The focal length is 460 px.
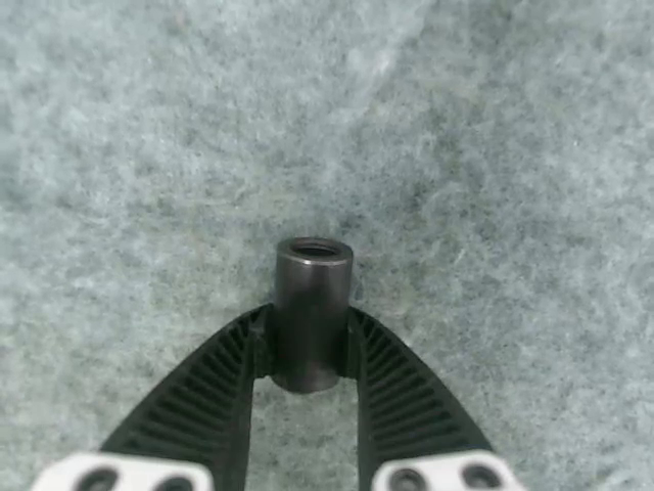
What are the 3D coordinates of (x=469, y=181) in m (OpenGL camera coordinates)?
(0.043, 0.018, -0.135)

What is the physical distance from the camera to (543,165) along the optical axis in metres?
0.136

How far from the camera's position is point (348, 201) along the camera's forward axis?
0.430ft

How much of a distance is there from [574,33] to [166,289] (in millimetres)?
136

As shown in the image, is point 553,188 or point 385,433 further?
point 553,188

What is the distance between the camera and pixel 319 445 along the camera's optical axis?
5.68 inches

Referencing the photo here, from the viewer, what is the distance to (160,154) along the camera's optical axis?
12.6 cm

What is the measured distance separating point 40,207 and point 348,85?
0.088 metres

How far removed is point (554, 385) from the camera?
14.8 centimetres

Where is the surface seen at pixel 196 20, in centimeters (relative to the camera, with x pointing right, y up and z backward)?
(-3.3, 5.7, -12.0)

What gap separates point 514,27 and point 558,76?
0.062ft

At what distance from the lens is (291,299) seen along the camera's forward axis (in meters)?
0.116

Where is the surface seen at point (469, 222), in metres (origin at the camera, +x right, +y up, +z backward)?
(0.043, 0.006, -0.137)

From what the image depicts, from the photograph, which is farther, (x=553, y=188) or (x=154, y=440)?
(x=553, y=188)

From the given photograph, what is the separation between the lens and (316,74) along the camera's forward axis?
4.93 inches

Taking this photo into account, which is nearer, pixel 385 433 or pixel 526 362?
pixel 385 433

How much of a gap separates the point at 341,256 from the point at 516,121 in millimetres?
66

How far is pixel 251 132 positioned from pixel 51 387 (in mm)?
93

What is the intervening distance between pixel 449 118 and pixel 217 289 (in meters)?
0.082

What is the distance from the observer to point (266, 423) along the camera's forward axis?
141 millimetres

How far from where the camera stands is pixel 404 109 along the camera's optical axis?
5.10 inches
